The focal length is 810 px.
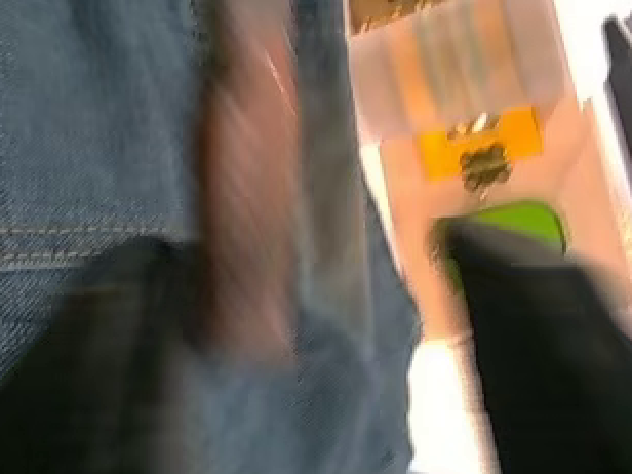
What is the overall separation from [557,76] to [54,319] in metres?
0.395

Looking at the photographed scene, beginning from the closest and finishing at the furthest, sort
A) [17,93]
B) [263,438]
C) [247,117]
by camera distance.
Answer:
[247,117] < [17,93] < [263,438]

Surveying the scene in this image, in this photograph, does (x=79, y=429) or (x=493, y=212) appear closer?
(x=79, y=429)

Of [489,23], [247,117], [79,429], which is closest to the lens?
[79,429]

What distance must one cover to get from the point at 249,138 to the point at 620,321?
41 millimetres

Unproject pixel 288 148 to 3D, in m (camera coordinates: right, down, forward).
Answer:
(-0.003, -0.010, 0.091)

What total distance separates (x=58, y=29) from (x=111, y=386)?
5.99 inches

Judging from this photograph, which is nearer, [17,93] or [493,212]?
[17,93]

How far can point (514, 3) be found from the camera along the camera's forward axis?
16.79 inches

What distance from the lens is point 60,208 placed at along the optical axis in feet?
0.594

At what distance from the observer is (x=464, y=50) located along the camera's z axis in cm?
43.5

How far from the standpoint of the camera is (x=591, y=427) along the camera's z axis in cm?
6.9

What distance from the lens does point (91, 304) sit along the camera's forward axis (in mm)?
77

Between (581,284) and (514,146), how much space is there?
42.1 cm

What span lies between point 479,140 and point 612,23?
0.101 meters

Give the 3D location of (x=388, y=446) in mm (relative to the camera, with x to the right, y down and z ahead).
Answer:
(28, 84, 330)

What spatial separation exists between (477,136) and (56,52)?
1.113 ft

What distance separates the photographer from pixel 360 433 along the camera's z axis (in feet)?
1.001

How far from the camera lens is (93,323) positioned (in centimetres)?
7.4

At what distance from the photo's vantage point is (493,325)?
3.27 inches

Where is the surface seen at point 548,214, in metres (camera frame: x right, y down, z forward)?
(0.132, -0.014, 0.475)

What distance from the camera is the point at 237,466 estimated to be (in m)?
0.226

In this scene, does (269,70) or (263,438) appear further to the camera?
(263,438)
